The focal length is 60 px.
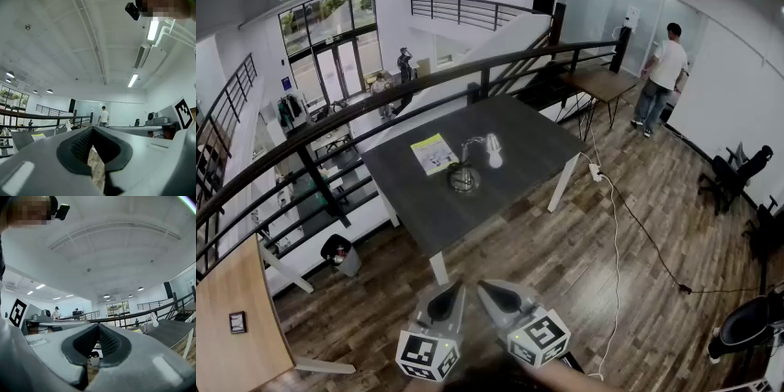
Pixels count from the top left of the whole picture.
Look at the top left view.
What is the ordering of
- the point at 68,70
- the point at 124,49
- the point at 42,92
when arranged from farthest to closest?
the point at 42,92 → the point at 68,70 → the point at 124,49

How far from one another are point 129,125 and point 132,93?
6.963ft

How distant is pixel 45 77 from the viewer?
12.878ft

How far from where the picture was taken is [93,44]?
1763 millimetres

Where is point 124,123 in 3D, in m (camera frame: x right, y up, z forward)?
(1.760, -1.661, 3.770)

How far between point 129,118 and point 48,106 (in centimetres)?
718.9

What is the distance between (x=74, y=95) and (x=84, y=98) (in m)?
0.98

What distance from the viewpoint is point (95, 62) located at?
2769mm

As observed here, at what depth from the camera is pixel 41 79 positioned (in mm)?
4079

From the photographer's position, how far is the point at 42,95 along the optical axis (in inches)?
212.60

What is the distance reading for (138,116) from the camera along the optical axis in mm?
3646

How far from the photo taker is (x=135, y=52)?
5.976 ft

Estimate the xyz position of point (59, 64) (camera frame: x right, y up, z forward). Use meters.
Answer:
(-2.142, 1.930, 2.878)

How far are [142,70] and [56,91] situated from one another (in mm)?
6777

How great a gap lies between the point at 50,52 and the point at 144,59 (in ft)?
12.54

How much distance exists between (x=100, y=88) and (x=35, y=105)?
23.496 feet

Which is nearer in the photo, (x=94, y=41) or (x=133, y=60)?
(x=94, y=41)

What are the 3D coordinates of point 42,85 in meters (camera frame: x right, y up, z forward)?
(-5.833, 1.298, 4.992)

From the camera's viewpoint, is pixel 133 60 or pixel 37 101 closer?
pixel 133 60

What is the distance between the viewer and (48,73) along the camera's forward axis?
11.751 feet

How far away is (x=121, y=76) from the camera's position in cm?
348.8

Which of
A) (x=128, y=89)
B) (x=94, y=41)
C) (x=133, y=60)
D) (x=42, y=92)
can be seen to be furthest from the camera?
(x=42, y=92)

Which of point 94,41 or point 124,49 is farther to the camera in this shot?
point 124,49
